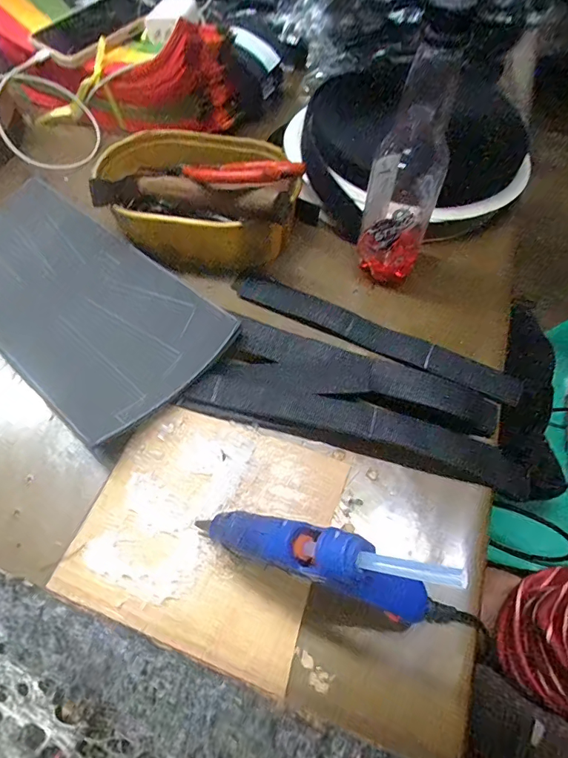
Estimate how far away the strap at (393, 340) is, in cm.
36.6
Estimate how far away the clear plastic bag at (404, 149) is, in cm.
34.9
